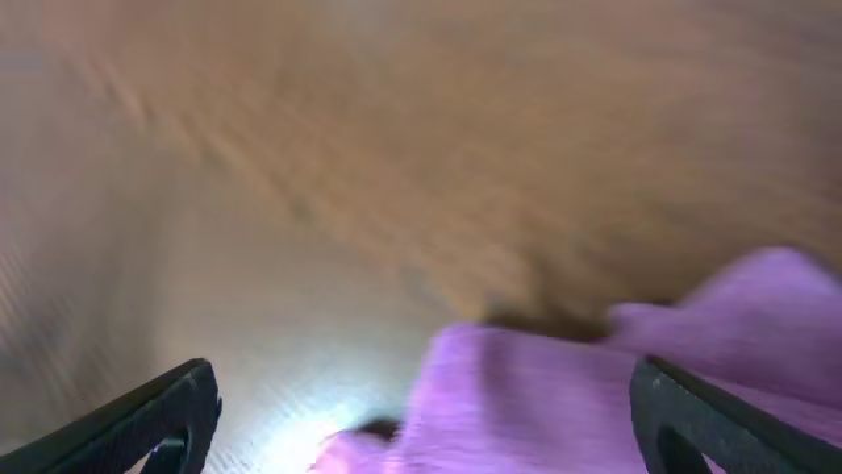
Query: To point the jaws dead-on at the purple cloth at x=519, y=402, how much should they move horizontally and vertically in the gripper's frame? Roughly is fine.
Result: I'd say 4 centimeters right and 6 centimeters down.
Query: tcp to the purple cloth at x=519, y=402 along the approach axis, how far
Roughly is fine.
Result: Something like 5 centimeters.
